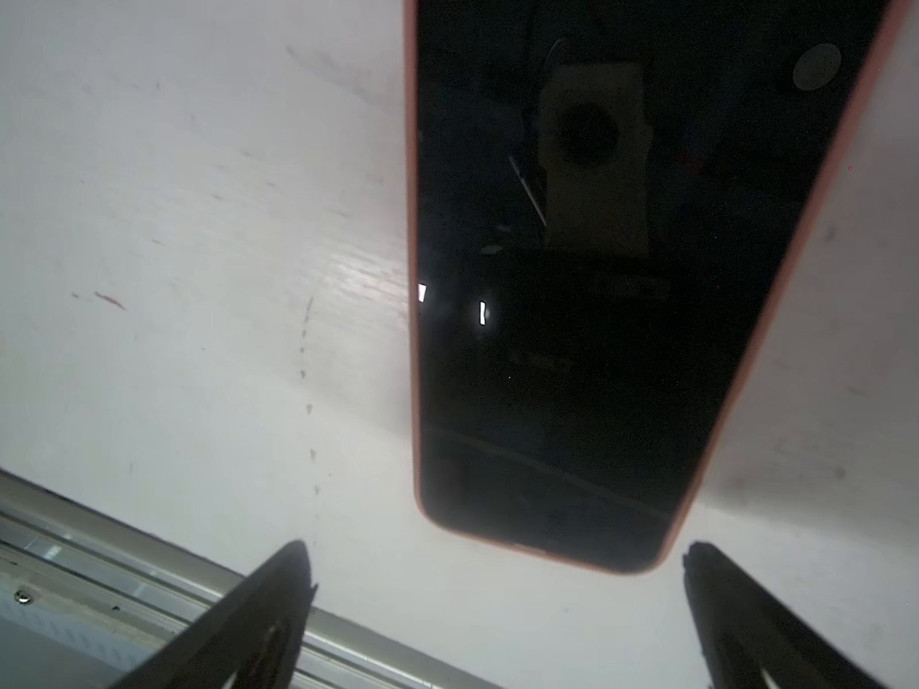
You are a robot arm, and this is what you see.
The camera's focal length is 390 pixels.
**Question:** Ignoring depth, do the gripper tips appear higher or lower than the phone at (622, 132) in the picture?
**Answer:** lower

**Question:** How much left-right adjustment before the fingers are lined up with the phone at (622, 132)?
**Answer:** right: 2.4cm

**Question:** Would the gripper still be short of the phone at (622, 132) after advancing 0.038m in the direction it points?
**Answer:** no

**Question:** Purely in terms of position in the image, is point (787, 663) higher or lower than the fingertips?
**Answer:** lower

